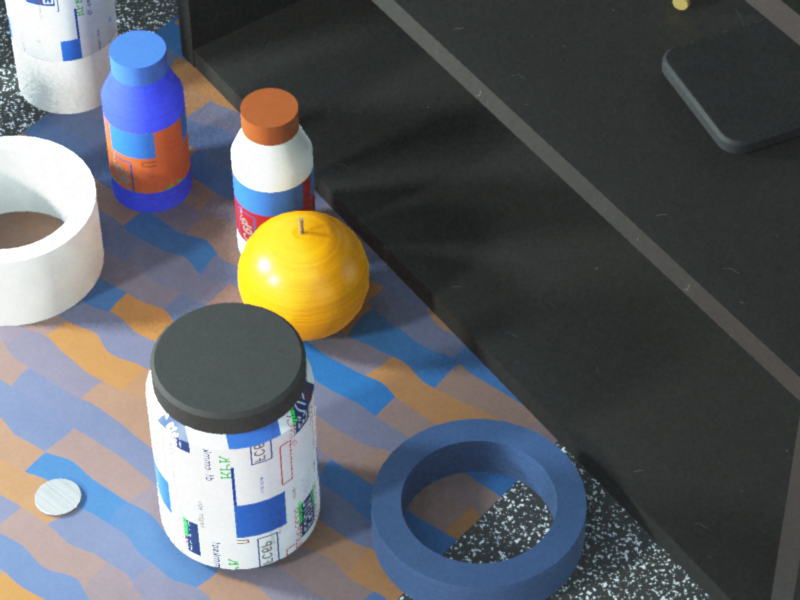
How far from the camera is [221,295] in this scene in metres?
1.404

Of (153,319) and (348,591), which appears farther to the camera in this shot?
(153,319)

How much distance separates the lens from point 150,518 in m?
1.302

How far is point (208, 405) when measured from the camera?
3.931ft

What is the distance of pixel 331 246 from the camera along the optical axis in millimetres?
1345

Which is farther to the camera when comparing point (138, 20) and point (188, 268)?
point (138, 20)

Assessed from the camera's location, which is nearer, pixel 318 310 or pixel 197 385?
pixel 197 385

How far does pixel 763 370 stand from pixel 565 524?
0.151m

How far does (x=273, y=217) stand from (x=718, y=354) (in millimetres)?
241

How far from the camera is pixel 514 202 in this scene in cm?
143.1

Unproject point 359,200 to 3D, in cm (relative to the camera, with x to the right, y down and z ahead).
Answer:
(-2.2, -5.4, 143.3)

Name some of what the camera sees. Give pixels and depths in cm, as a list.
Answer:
- coin (58, 497): 130.9 cm

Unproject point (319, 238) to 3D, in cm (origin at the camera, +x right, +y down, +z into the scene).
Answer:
(-4.1, -3.1, 134.5)

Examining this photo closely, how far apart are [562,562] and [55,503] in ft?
0.835

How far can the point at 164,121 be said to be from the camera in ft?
4.600

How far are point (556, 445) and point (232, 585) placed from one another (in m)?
0.182

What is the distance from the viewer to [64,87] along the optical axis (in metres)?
1.486

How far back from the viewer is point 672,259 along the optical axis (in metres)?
1.152
